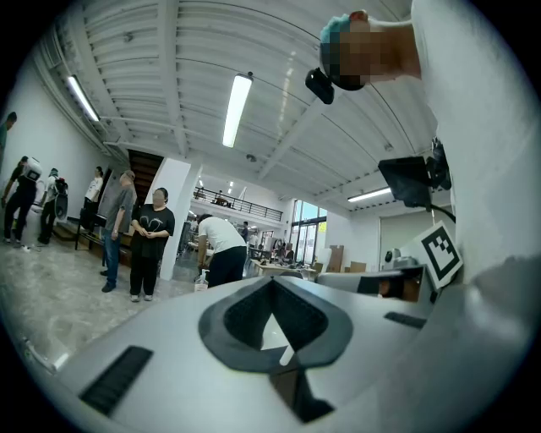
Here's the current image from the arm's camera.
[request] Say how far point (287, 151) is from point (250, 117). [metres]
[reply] Close to 0.88m.
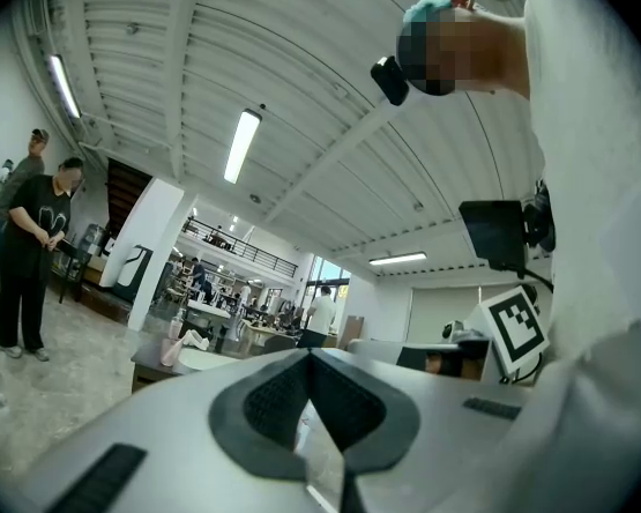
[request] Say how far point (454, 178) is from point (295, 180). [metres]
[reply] Close to 2.00m.
